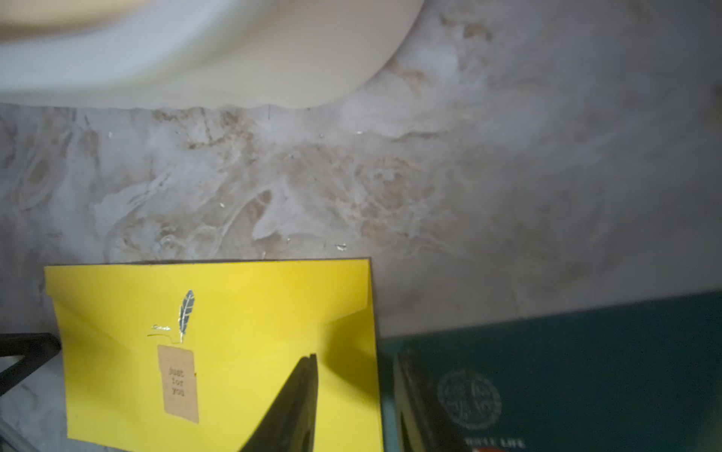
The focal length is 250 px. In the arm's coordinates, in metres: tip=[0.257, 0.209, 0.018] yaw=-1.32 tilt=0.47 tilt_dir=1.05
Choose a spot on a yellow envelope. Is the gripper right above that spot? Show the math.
Yellow envelope: at (272, 313)
Where the gripper would land: (360, 361)
Offset right in the image ≈ -0.040 m
Offset up in the image ≈ 0.012 m
Image right, in the arm's axes = (cos(yaw), sin(yaw)) = (cos(-1.32), sin(-1.32)) = (0.248, -0.969)
Image up, in the arm's axes = (-sin(yaw), cos(yaw)) = (0.969, 0.248)
Move = offset right · image right + offset up · image up = -0.040 · (0.248, -0.969) + 0.012 · (0.969, 0.248) = (0.002, 0.042) m
Target = tip + move = (0.257, 0.209) + (0.002, 0.042) = (0.259, 0.251) m
Distance to move = √(0.002² + 0.042²) = 0.042 m
Lined up (within 0.02 m)? 0.042 ≥ 0.02, so no
